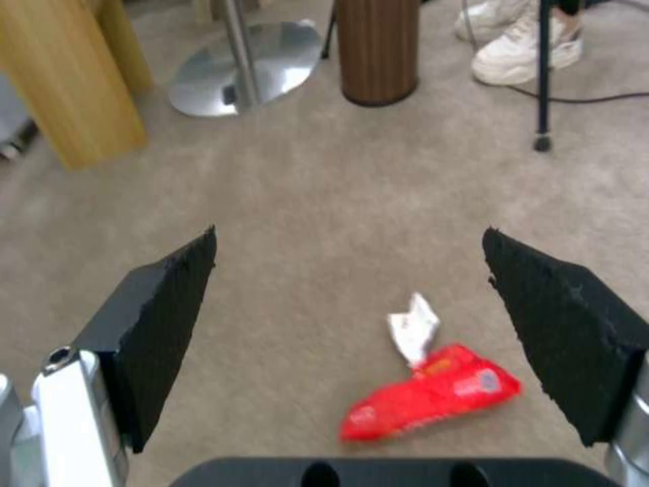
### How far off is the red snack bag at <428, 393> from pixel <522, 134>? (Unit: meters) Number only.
0.555

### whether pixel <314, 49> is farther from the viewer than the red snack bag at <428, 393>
yes

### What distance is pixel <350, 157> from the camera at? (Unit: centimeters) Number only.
79.4

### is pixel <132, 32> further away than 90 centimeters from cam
yes

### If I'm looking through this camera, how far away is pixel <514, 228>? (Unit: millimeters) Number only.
603

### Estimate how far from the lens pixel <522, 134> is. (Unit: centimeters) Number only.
74.2

